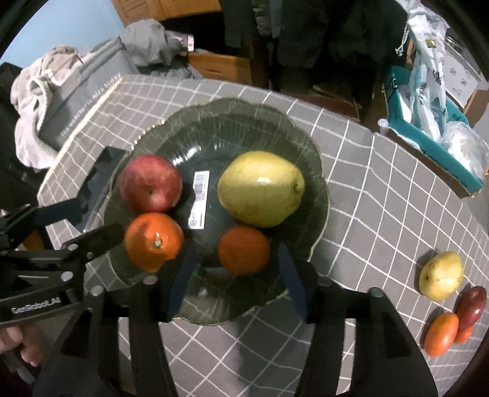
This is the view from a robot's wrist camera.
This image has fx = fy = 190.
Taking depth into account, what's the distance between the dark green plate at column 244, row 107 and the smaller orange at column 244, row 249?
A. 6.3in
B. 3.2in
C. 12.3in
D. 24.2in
A
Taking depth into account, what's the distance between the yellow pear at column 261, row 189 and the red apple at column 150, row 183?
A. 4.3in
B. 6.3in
A
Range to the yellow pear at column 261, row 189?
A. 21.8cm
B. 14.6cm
B
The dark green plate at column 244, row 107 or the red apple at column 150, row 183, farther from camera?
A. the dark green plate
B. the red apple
A
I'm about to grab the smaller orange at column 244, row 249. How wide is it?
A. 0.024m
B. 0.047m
B
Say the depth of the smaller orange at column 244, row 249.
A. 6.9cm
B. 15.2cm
B
